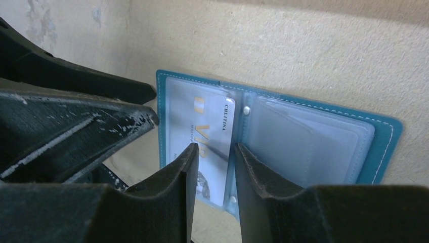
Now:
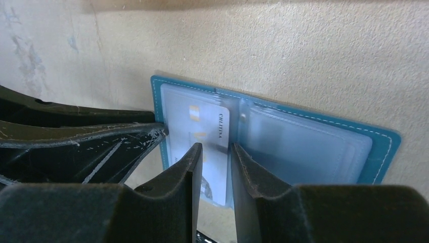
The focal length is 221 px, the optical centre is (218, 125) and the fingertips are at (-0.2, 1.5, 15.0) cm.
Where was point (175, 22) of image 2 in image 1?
[222, 13]
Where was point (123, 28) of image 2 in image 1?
[160, 10]
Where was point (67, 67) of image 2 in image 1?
[83, 39]
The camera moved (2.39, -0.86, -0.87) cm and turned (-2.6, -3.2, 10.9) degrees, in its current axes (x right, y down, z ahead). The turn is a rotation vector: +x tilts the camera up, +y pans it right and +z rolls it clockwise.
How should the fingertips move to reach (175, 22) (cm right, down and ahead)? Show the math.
Match in image 1: (222, 13)
Lens distortion: small
Without the rotation = (222, 13) rotated by (2.6, 3.2, -10.9) degrees = (212, 0)
Parallax in x = 212 - 175 = 37 px
Pixels from centre = 212 - 218 = -6 px
Depth = (focal length × move right - pixels from centre × move ahead) / parallax = (221 × 2.39 - (-6) × (-0.87)) / 37 = (528.19 - 5.22) / 37 = 522.97 / 37 = 14.1 cm
Right of the camera = (x - centre x) × depth / focal length = (175 - 218) × 14.1 / 221 = -2.7 cm
Down from the camera = (y - centre y) × depth / focal length = (22 - 125) × 14.1 / 221 = -6.6 cm
From the fingertips = (right, down, depth) - fingertips = (-2.7, -6.6, 14.1) - (-0.2, 1.5, 15.0) = (-2.5, -8.1, -0.9) cm
Would closing now pinch that exact spot? no
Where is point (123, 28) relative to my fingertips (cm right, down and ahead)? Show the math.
Match in image 1: (160, 10)
Lens distortion: small
Without the rotation = (160, 10) rotated by (2.6, 3.2, -10.9) degrees = (150, 11)
Parallax in x = 150 - 123 = 27 px
Pixels from centre = 150 - 218 = -68 px
Depth = (focal length × move right - pixels from centre × move ahead) / parallax = (221 × 2.39 - (-68) × (-0.87)) / 27 = (528.19 - 59.16) / 27 = 469.03 / 27 = 17.4 cm
Right of the camera = (x - centre x) × depth / focal length = (123 - 218) × 17.4 / 221 = -7.5 cm
Down from the camera = (y - centre y) × depth / focal length = (28 - 125) × 17.4 / 221 = -7.6 cm
From the fingertips = (right, down, depth) - fingertips = (-7.5, -7.6, 17.4) - (-0.2, 1.5, 15.0) = (-7.3, -9.1, 2.4) cm
Would closing now pinch that exact spot? no
